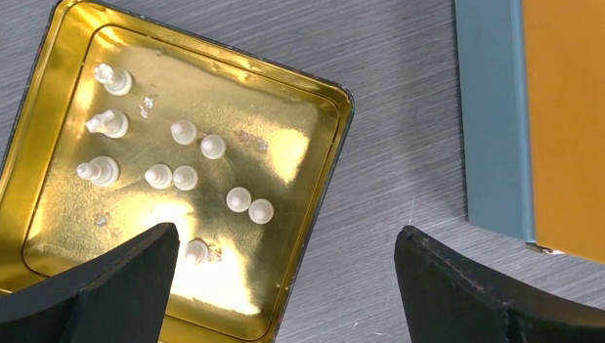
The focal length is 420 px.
Operator: What's the depth of point (26, 150) in this frame, in centimetres? Use a full sentence.
Robot: The picture puts point (26, 150) at a depth of 23.1 cm.
Operator: What's the depth of point (434, 187) in this frame, in centimetres? Use a full sentence.
Robot: The picture puts point (434, 187) at a depth of 28.6 cm.
Operator: What's the depth of point (407, 69) in this frame, in centimetres? Use a full sentence.
Robot: The picture puts point (407, 69) at a depth of 28.5 cm.
Operator: What's the depth of point (591, 62) in this frame, in centimetres? Use a full sentence.
Robot: The picture puts point (591, 62) at a depth of 16.6 cm.
Operator: What's the depth of point (577, 150) in this frame, in centimetres? Use a full sentence.
Robot: The picture puts point (577, 150) at a depth of 17.7 cm.
Operator: What's the depth of point (22, 168) in this frame, in centimetres? Use a full sentence.
Robot: The picture puts point (22, 168) at a depth of 23.5 cm.
Operator: Let me check the distance from point (407, 69) to point (591, 62). (in centimetres) Use a full sentence.
Robot: Point (591, 62) lies at a distance from point (407, 69) of about 12.9 cm.
